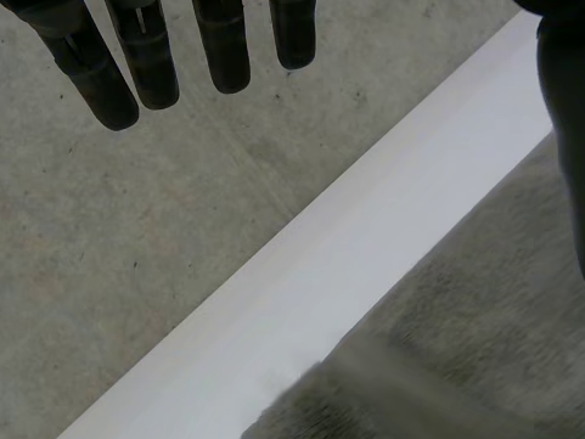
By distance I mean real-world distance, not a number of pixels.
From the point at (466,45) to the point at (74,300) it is 0.75 m.
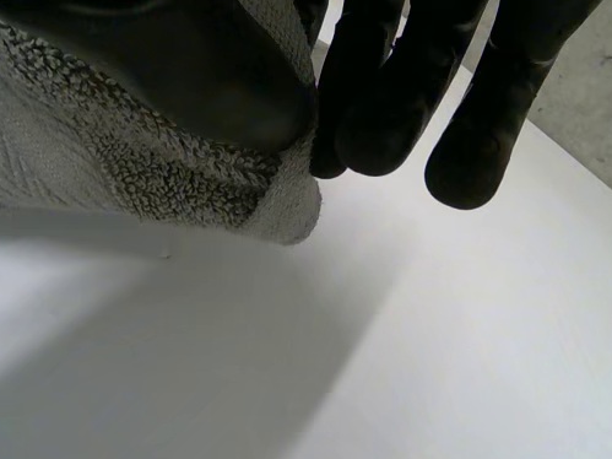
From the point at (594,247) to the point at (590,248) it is 0.01 m.
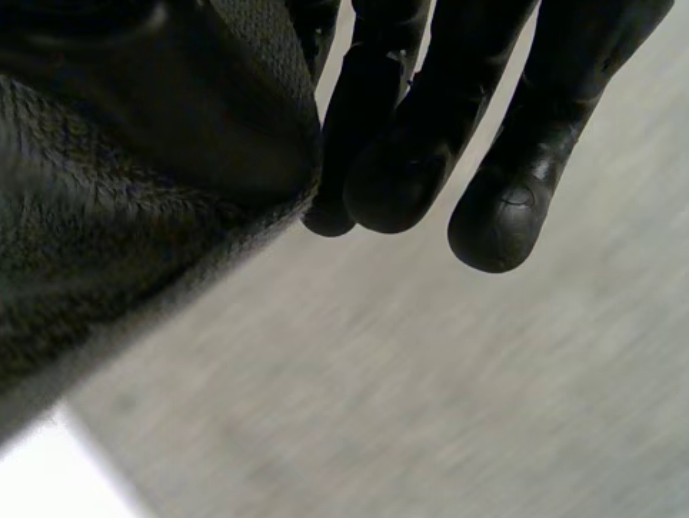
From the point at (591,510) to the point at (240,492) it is 0.42 m.
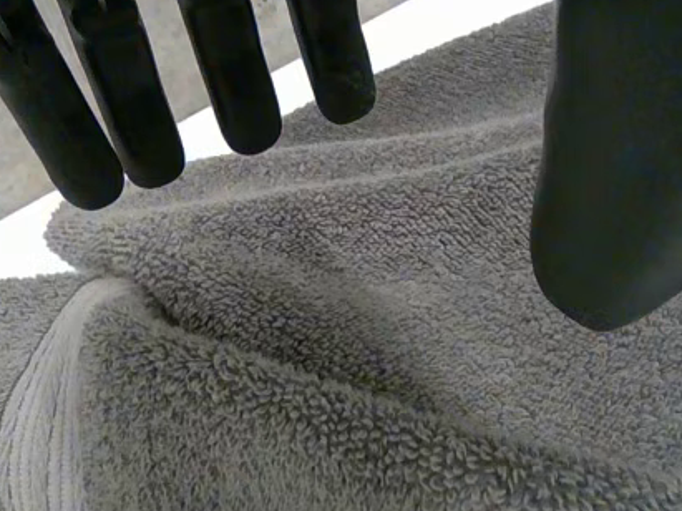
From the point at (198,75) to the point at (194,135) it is 0.13 m.
